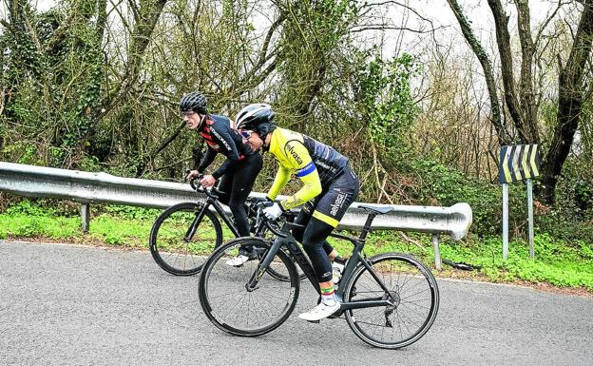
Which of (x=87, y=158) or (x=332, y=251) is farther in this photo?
(x=87, y=158)

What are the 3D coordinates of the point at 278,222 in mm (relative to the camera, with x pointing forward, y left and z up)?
(5426, 163, -369)

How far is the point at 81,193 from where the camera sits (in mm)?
7793

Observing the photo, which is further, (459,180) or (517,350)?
(459,180)

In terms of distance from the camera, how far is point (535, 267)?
830 centimetres

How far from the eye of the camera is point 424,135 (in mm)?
16516

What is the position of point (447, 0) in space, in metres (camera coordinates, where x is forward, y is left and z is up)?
(13.77, -3.53, 4.28)

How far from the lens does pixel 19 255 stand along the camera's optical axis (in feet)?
22.0

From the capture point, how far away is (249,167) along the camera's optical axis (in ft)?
21.6

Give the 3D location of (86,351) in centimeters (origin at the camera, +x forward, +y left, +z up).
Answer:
(441, 158, -126)

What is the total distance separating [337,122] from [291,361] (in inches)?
310

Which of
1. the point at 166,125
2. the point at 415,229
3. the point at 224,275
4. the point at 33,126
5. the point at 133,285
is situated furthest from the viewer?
the point at 166,125

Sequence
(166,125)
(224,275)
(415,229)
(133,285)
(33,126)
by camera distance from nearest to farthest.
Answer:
(224,275)
(133,285)
(415,229)
(33,126)
(166,125)

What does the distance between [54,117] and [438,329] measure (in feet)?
27.6

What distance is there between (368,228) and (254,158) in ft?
6.28

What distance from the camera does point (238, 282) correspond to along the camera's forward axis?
5266 millimetres

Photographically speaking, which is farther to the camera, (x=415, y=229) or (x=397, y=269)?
(x=415, y=229)

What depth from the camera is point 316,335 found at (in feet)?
17.1

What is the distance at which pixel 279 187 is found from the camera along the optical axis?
5.54 meters

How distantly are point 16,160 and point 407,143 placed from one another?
24.5ft

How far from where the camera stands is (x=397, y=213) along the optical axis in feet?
25.9

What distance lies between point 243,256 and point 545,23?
13.5m

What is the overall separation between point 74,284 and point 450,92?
46.2ft
